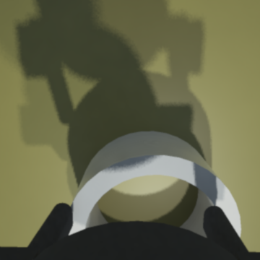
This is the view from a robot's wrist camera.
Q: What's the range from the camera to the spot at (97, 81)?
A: 6.4 inches
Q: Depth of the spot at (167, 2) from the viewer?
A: 5.9 inches
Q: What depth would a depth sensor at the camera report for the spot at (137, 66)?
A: 6.3 inches
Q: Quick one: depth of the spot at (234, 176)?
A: 7.0 inches
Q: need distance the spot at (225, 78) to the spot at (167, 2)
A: 2.4 inches
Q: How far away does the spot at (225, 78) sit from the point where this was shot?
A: 6.3 inches
